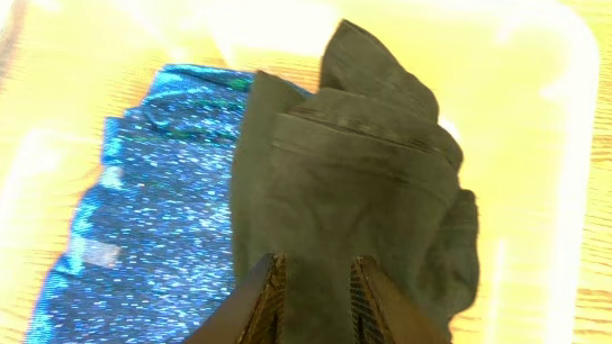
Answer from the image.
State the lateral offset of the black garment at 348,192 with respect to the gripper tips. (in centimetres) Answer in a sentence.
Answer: The sideways correction needed to align the end effector with the black garment at 348,192 is 1.5 centimetres to the right.
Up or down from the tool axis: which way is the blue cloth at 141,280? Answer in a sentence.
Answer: For pointing at the blue cloth at 141,280, the required vertical shift in the tool frame is down.
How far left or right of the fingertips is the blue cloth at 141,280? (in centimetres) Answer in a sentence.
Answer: With respect to the gripper tips, the lateral displacement of the blue cloth at 141,280 is 9.7 centimetres to the left.
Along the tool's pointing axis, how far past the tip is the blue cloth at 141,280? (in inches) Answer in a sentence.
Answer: Along the gripper's pointing direction, the blue cloth at 141,280 lies ahead of the fingertips by 3.1 inches.
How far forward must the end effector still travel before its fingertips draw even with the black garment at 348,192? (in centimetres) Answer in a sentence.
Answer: Looking down the gripper's axis, the fingertips are behind the black garment at 348,192 by 7.9 centimetres.
